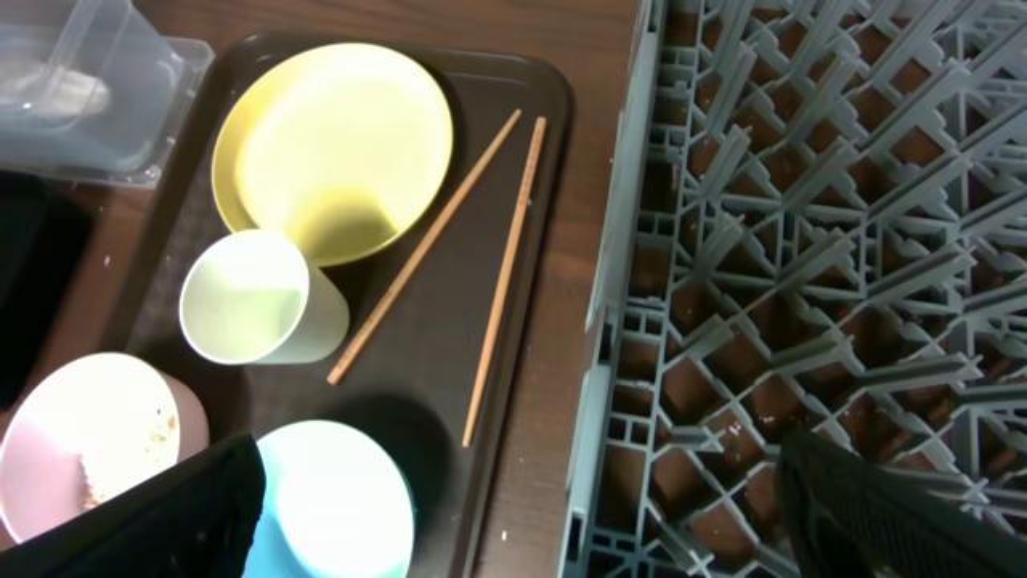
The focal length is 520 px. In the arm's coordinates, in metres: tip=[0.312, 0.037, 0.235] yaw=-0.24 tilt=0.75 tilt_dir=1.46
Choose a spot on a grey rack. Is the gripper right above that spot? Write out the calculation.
Grey rack: at (811, 288)
Where the gripper would land: (554, 463)
Gap right in the picture ≈ 0.162 m
Gap up in the picture ≈ 0.105 m
Picture right, in the arm's axes = (cos(yaw), sin(yaw)) = (cos(-0.24), sin(-0.24)) = (0.971, -0.238)
Picture up, in the arm's axes = (-sin(yaw), cos(yaw)) = (0.238, 0.971)
Move = gap right * picture right + gap up * picture up = 0.162 * (0.971, -0.238) + 0.105 * (0.238, 0.971) = (0.182, 0.063) m
Goal = tip + move = (0.312, 0.037) + (0.182, 0.063) = (0.494, 0.100) m
Distance to move = sqrt(0.182^2 + 0.063^2) = 0.193 m
Lined up (within 0.02 m)? 0.193 >= 0.02, so no
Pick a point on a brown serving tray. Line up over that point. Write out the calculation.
Brown serving tray: at (401, 395)
Where the gripper would land: (554, 463)
Gap right in the picture ≈ -0.100 m
Gap up in the picture ≈ 0.042 m
Picture right, in the arm's axes = (cos(yaw), sin(yaw)) = (cos(-0.24), sin(-0.24)) = (0.971, -0.238)
Picture up, in the arm's axes = (-sin(yaw), cos(yaw)) = (0.238, 0.971)
Move = gap right * picture right + gap up * picture up = -0.100 * (0.971, -0.238) + 0.042 * (0.238, 0.971) = (-0.087, 0.065) m
Goal = tip + move = (0.312, 0.037) + (-0.087, 0.065) = (0.225, 0.102) m
Distance to move = sqrt((-0.087)^2 + 0.065^2) = 0.109 m
Already lined up (within 0.02 m)? 0.109 >= 0.02, so no
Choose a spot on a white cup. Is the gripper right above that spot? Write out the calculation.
White cup: at (262, 305)
Where the gripper would land: (554, 463)
Gap right in the picture ≈ -0.179 m
Gap up in the picture ≈ 0.092 m
Picture right, in the arm's axes = (cos(yaw), sin(yaw)) = (cos(-0.24), sin(-0.24)) = (0.971, -0.238)
Picture up, in the arm's axes = (-sin(yaw), cos(yaw)) = (0.238, 0.971)
Move = gap right * picture right + gap up * picture up = -0.179 * (0.971, -0.238) + 0.092 * (0.238, 0.971) = (-0.152, 0.132) m
Goal = tip + move = (0.312, 0.037) + (-0.152, 0.132) = (0.160, 0.169) m
Distance to move = sqrt((-0.152)^2 + 0.132^2) = 0.201 m
Lined up (within 0.02 m)? 0.201 >= 0.02, so no
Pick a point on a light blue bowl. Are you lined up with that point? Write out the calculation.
Light blue bowl: at (337, 516)
Where the gripper would land: (554, 463)
Gap right in the picture ≈ -0.134 m
Gap up in the picture ≈ -0.032 m
Picture right, in the arm's axes = (cos(yaw), sin(yaw)) = (cos(-0.24), sin(-0.24)) = (0.971, -0.238)
Picture up, in the arm's axes = (-sin(yaw), cos(yaw)) = (0.238, 0.971)
Move = gap right * picture right + gap up * picture up = -0.134 * (0.971, -0.238) + (-0.032) * (0.238, 0.971) = (-0.138, 0.001) m
Goal = tip + move = (0.312, 0.037) + (-0.138, 0.001) = (0.174, 0.038) m
Distance to move = sqrt((-0.138)^2 + 0.001^2) = 0.138 m
Lined up (within 0.02 m)? 0.138 >= 0.02, so no
